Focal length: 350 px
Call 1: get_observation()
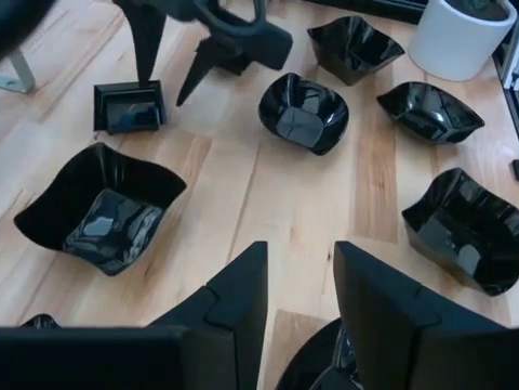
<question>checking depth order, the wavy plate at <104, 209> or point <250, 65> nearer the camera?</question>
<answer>In this photo, of the wavy plate at <104, 209> and point <250, 65>, the one closer to the camera is the wavy plate at <104, 209>.</answer>
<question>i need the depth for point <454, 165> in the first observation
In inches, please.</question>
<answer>Along the camera's viewing axis, point <454, 165> in the first observation is 13.6 inches out.</answer>
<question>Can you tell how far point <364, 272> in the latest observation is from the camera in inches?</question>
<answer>From the lens, point <364, 272> in the latest observation is about 3.2 inches away.</answer>
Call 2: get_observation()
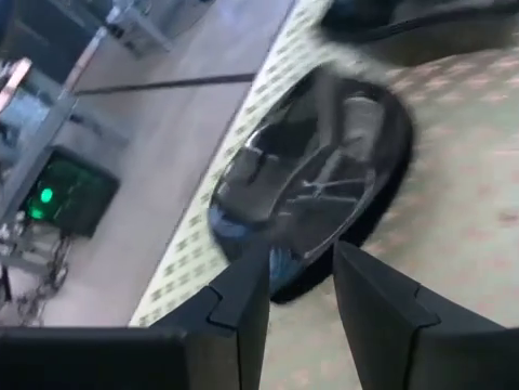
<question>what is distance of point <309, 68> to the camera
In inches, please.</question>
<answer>The distance between the lens and point <309, 68> is 8.2 inches.</answer>
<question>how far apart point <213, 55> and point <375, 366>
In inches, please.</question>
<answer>Measured point to point, point <213, 55> and point <375, 366> are 109.4 inches apart.</answer>
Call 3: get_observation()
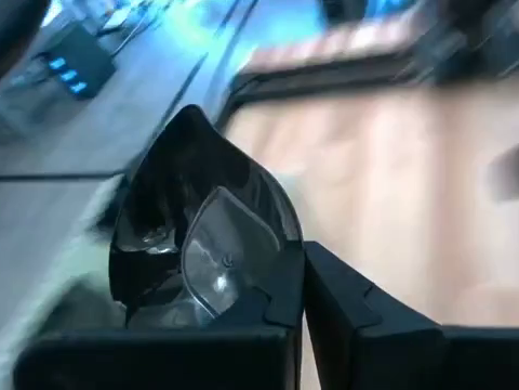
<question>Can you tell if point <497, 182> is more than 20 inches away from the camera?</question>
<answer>no</answer>
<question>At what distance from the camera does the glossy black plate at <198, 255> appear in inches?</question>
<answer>The photo places the glossy black plate at <198, 255> at a depth of 5.6 inches.</answer>
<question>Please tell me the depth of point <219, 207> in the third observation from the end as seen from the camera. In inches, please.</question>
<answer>The camera sees point <219, 207> in the third observation from the end at a depth of 11.6 inches.</answer>
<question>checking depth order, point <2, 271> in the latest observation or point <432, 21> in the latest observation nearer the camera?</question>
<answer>Looking at point <2, 271> in the latest observation and point <432, 21> in the latest observation, the camera sits closer to point <432, 21> in the latest observation.</answer>
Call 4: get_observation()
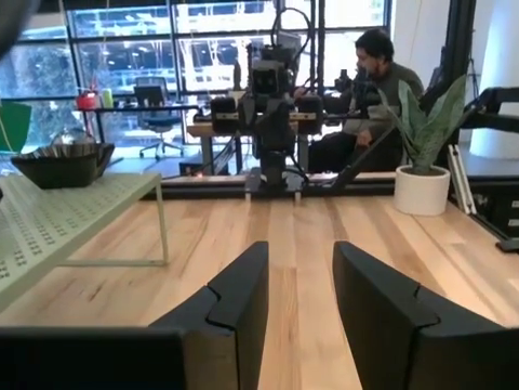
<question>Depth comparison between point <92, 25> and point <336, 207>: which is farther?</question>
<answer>Ranking point <92, 25> and point <336, 207> by depth, the farther comes out as point <92, 25>.</answer>
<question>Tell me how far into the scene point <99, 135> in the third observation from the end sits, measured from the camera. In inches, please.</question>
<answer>From the lens, point <99, 135> in the third observation from the end is about 120.1 inches away.</answer>
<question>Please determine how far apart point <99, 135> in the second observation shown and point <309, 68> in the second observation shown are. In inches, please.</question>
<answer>Going straight from point <99, 135> in the second observation shown to point <309, 68> in the second observation shown covers 126.0 inches.</answer>
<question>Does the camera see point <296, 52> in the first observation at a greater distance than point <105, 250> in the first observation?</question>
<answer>yes</answer>
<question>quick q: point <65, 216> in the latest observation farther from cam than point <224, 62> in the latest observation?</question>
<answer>no</answer>
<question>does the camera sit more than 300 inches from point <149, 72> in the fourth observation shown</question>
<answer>no</answer>
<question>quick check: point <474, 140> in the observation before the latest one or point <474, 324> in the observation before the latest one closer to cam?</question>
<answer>Weighing point <474, 140> in the observation before the latest one against point <474, 324> in the observation before the latest one for camera distance, the nearer is point <474, 324> in the observation before the latest one.</answer>
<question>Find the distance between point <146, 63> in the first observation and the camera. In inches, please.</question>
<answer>Point <146, 63> in the first observation has a depth from the camera of 12.6 inches.</answer>
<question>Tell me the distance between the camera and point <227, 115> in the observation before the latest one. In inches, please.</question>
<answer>Point <227, 115> in the observation before the latest one lies at roughly 25.0 inches from the camera.</answer>
